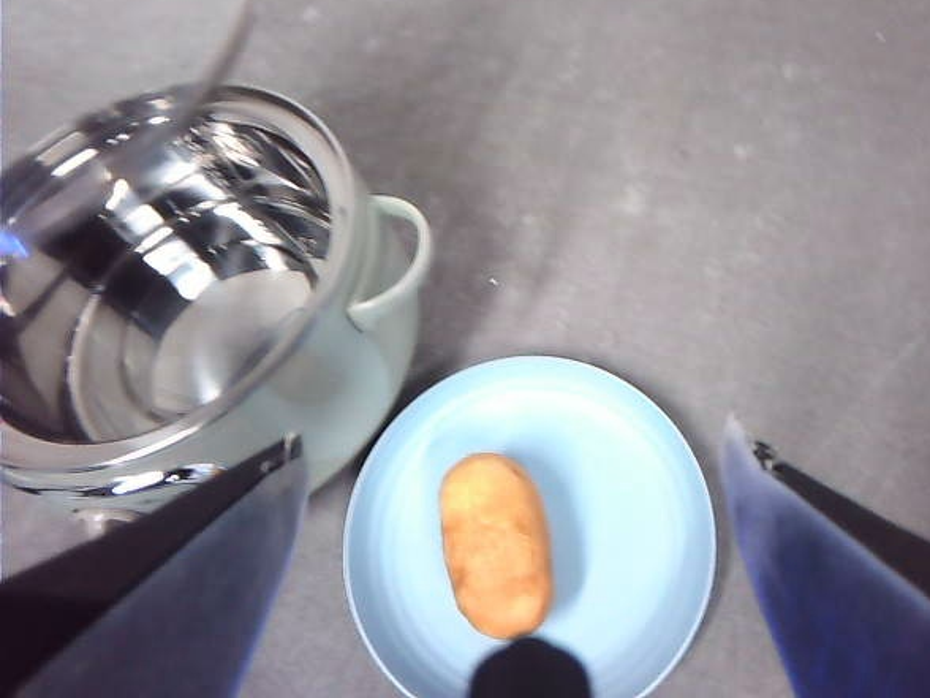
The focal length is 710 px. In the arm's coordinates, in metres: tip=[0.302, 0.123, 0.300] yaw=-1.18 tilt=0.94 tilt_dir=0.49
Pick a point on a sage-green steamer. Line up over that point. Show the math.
Sage-green steamer: pixel (372, 356)
Where the gripper would land: (580, 659)
Error right in the picture: about -0.105 m
Error up in the picture: about 0.141 m
Picture right, in the arm's axes = (cos(yaw), sin(yaw)) = (cos(-1.18), sin(-1.18)) = (0.381, -0.925)
Picture up, in the arm's axes = (-sin(yaw), cos(yaw)) = (0.925, 0.381)
Move = error right * picture right + error up * picture up = -0.105 * (0.381, -0.925) + 0.141 * (0.925, 0.381) = (0.090, 0.151) m
New position = tip + move = (0.302, 0.123) + (0.090, 0.151) = (0.392, 0.274) m
Length of the move = sqrt(0.090^2 + 0.151^2) = 0.176 m
Lined up before the move (within 0.02 m)? 0.176 >= 0.02, so no
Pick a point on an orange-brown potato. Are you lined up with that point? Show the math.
Orange-brown potato: pixel (495, 543)
Where the gripper would land: (580, 659)
Error right in the picture: about -0.038 m
Error up in the picture: about 0.045 m
Picture right, in the arm's axes = (cos(yaw), sin(yaw)) = (cos(-1.18), sin(-1.18)) = (0.381, -0.925)
Picture up, in the arm's axes = (-sin(yaw), cos(yaw)) = (0.925, 0.381)
Move = error right * picture right + error up * picture up = -0.038 * (0.381, -0.925) + 0.045 * (0.925, 0.381) = (0.027, 0.052) m
New position = tip + move = (0.302, 0.123) + (0.027, 0.052) = (0.329, 0.175) m
Length of the move = sqrt(0.027^2 + 0.052^2) = 0.059 m
Lined up (within 0.02 m)? 0.059 >= 0.02, so no
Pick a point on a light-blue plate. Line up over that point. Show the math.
Light-blue plate: pixel (633, 477)
Where the gripper would land: (580, 659)
Error right in the picture: about 0.034 m
Error up in the picture: about 0.094 m
Picture right, in the arm's axes = (cos(yaw), sin(yaw)) = (cos(-1.18), sin(-1.18)) = (0.381, -0.925)
Picture up, in the arm's axes = (-sin(yaw), cos(yaw)) = (0.925, 0.381)
Move = error right * picture right + error up * picture up = 0.034 * (0.381, -0.925) + 0.094 * (0.925, 0.381) = (0.100, 0.004) m
New position = tip + move = (0.302, 0.123) + (0.100, 0.004) = (0.402, 0.127) m
Length of the move = sqrt(0.100^2 + 0.004^2) = 0.100 m
Lined up before the move (within 0.02 m)? 0.100 >= 0.02, so no
